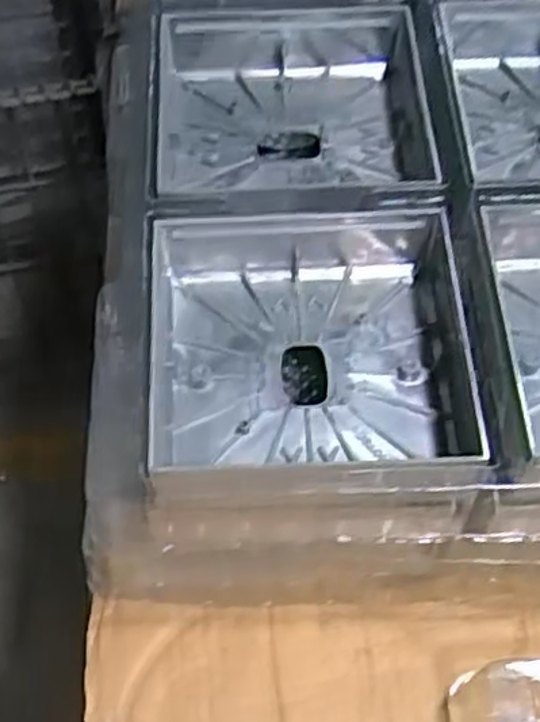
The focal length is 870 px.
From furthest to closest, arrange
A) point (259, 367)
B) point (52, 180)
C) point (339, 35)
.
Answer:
point (52, 180), point (339, 35), point (259, 367)

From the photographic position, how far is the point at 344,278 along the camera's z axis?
443 millimetres

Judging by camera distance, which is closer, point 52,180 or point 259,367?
point 259,367

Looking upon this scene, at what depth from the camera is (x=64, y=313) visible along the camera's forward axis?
1.207 meters

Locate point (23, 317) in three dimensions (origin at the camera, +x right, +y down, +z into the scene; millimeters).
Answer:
(-340, -56, 1213)

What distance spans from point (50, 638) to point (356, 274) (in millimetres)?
939

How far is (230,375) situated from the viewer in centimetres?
40.3

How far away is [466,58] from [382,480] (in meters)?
0.318

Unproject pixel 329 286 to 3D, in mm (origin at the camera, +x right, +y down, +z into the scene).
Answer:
(29, -34, 441)

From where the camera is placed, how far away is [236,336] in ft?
1.363

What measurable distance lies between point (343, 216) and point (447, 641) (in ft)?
0.687

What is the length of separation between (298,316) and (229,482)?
0.373 feet

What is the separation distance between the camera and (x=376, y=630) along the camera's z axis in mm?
414

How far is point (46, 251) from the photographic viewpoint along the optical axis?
1090 mm

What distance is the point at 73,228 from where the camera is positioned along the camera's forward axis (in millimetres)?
1081

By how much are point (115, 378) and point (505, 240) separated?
0.203 meters

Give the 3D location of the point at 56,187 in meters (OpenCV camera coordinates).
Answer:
(-0.251, -0.196, 1.057)

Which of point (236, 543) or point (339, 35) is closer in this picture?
point (236, 543)

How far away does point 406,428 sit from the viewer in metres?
0.393

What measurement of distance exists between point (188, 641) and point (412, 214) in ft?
0.755

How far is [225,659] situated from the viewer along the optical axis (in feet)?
1.307

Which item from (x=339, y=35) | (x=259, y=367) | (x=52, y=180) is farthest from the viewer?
(x=52, y=180)
